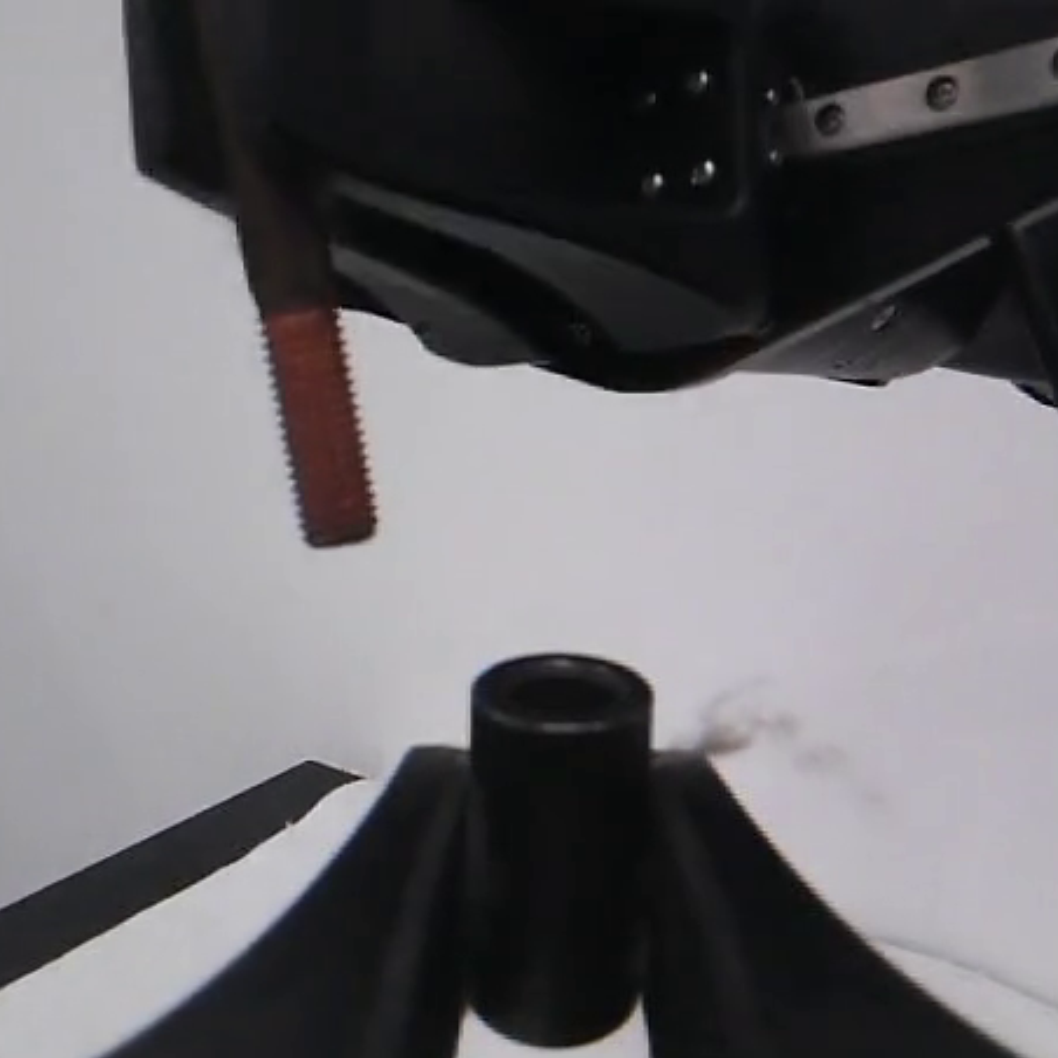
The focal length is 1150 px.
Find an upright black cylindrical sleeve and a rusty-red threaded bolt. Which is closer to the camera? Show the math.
Upright black cylindrical sleeve: pixel (562, 928), depth ~ 10.5 cm
Rusty-red threaded bolt: pixel (317, 422), depth ~ 13.0 cm
Compare the depths: 10.5 < 13.0
Closer: upright black cylindrical sleeve
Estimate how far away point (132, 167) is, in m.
0.834
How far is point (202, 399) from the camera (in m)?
0.859
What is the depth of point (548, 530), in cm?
76.0
